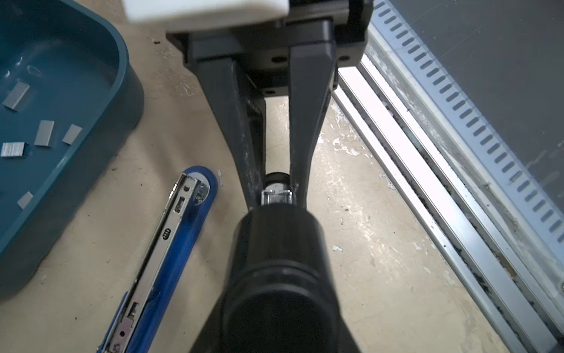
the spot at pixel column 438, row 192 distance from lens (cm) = 26.8
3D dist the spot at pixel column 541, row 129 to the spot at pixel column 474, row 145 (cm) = 8.1
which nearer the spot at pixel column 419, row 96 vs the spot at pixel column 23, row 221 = spot at pixel column 23, row 221
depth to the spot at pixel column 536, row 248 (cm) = 26.3
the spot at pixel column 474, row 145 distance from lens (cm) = 27.7
